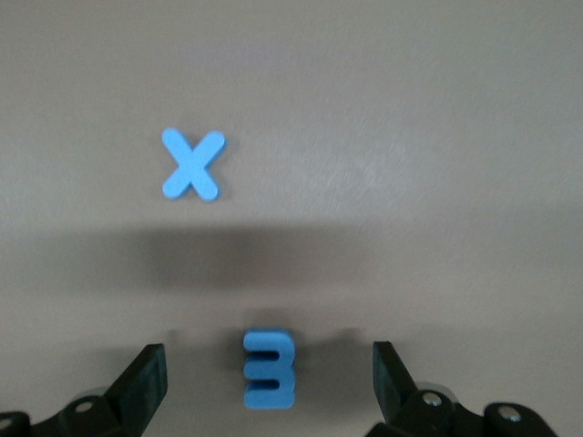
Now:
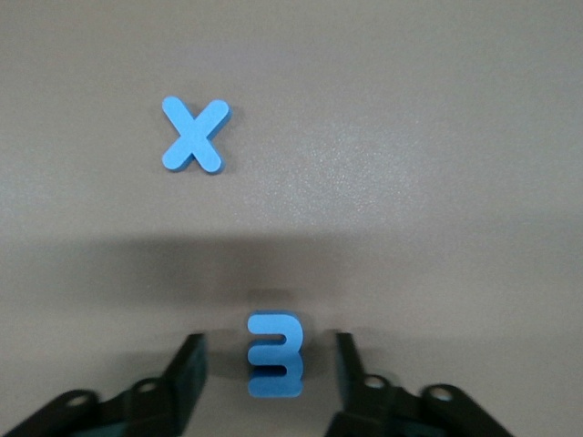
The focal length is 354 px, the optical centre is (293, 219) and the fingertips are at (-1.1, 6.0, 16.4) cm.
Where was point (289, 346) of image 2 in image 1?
[282, 361]
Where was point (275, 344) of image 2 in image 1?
[270, 359]
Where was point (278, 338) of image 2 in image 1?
[273, 353]
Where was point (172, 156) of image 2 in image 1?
[172, 185]
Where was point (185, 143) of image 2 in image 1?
[184, 173]
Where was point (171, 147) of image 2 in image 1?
[171, 177]
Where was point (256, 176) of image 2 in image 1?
[251, 202]
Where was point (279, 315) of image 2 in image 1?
[273, 332]
